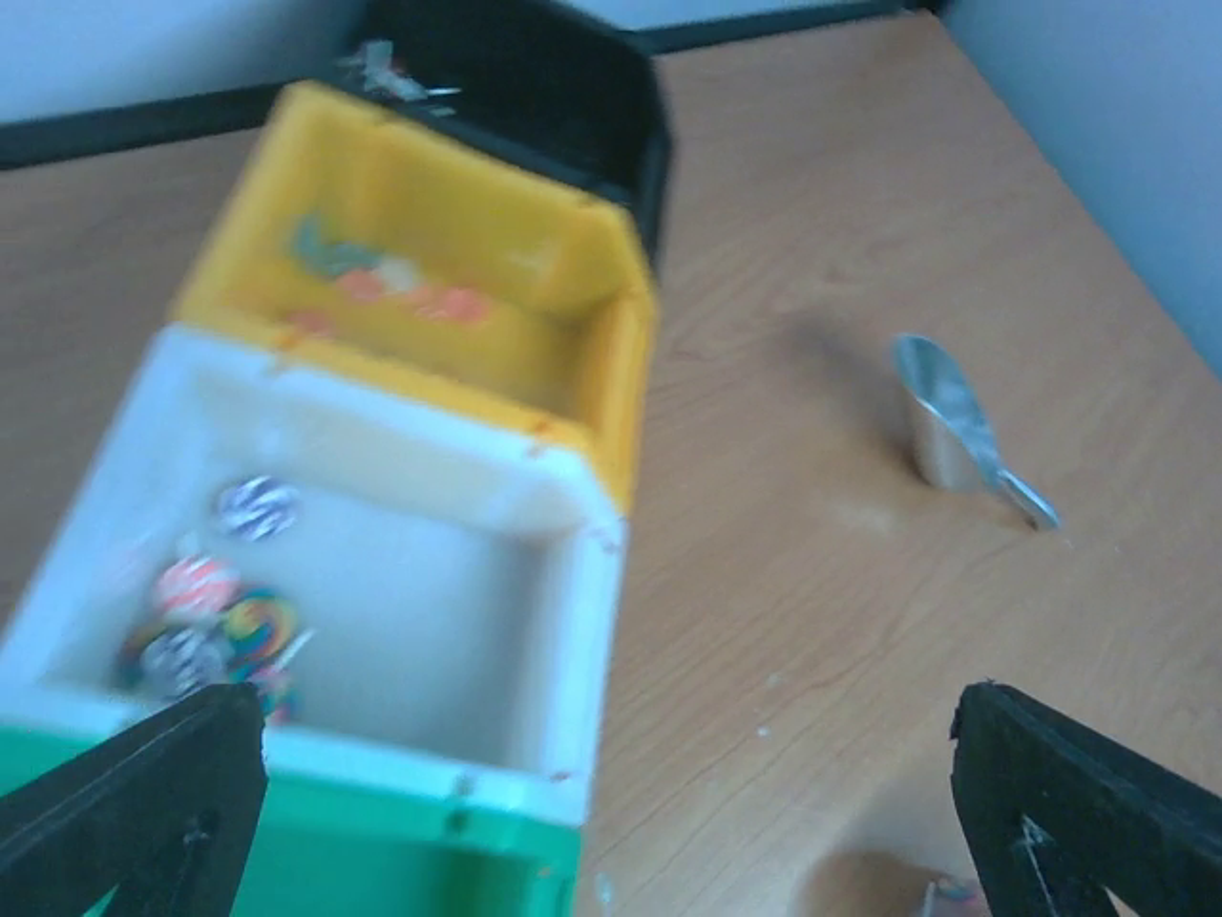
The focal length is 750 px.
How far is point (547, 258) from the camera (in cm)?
34.6
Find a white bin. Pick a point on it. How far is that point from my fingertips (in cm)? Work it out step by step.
Where the fingertips would meet: at (609, 731), depth ≈ 9.5 cm
White bin: at (451, 554), depth ≈ 31.5 cm
Forward = object depth - fingertip depth = 31.5 - 9.5 = 22.0 cm
Right of the fingertips ≈ -6.5 cm
Down from the fingertips ≈ 0.5 cm
Total distance = √(forward² + right² + down²) = √(22.0² + (-6.5)² + 0.5²) = 22.9 cm
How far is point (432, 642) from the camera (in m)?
0.299
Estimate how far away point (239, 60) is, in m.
0.367
